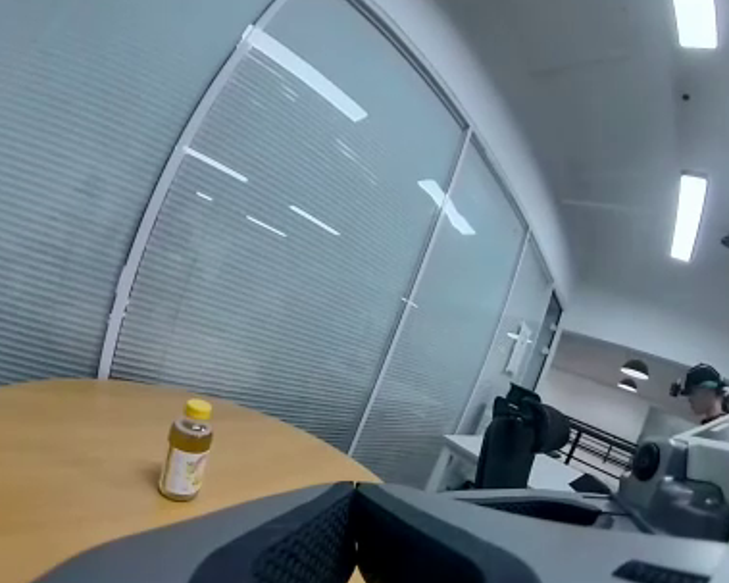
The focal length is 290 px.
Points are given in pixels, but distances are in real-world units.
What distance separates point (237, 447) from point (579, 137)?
3167mm

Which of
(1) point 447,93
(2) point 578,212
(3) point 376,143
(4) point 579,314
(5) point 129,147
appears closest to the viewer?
(5) point 129,147

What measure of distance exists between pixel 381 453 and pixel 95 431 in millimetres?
1431

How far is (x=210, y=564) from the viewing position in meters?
0.041

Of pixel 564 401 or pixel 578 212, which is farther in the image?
pixel 564 401

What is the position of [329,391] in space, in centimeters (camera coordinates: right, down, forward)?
(-14.9, 42.8, 118.8)

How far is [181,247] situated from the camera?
0.764m

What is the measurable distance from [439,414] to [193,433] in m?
1.764

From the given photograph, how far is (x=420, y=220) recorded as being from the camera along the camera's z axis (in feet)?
4.595

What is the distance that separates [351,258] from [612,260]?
13.124 feet

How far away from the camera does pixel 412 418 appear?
162.2 centimetres

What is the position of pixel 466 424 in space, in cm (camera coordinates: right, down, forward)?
(85.1, 106.8, 215.5)

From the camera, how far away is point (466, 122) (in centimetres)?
151.6

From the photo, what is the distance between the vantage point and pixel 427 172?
1393 mm

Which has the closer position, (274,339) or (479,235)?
(274,339)

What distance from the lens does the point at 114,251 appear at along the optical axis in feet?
2.117

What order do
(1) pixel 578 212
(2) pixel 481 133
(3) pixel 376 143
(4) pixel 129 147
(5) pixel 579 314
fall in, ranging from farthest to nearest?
(5) pixel 579 314
(1) pixel 578 212
(2) pixel 481 133
(3) pixel 376 143
(4) pixel 129 147

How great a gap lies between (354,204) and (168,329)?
2.618 feet

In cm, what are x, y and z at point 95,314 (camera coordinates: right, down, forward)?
(-73.2, 3.4, 62.0)

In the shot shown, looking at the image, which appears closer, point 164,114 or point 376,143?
point 164,114

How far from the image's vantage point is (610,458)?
2868 millimetres

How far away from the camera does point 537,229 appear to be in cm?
240.4
